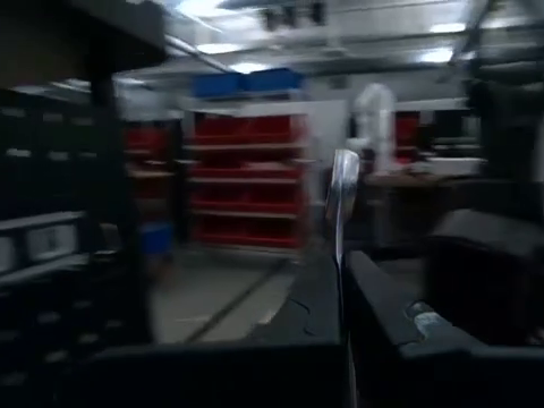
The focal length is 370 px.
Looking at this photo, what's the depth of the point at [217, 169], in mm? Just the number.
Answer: 3650
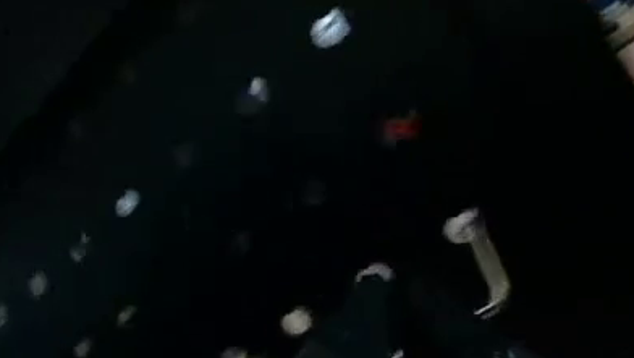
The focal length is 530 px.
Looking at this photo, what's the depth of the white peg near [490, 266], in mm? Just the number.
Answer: 131
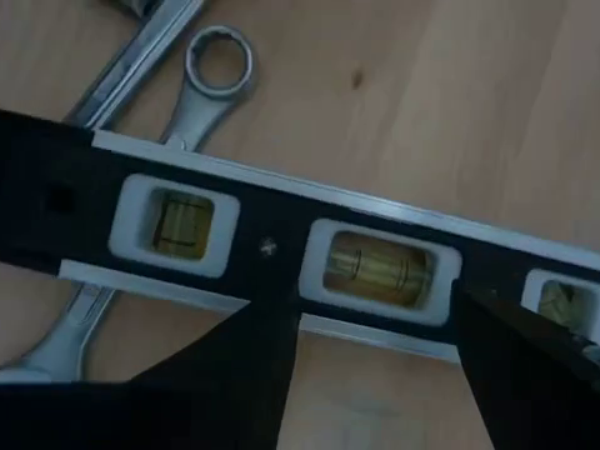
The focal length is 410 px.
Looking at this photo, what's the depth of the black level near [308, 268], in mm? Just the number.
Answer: 105
